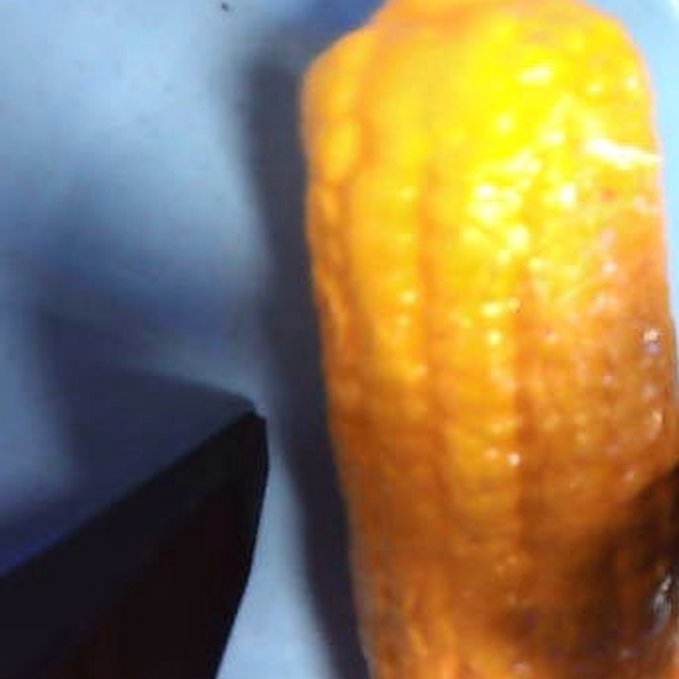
Reaching the ridged orange-yellow corn @ x=484, y=208 means the fingers travel 0.0 cm right, 3.8 cm up and 1.4 cm back.
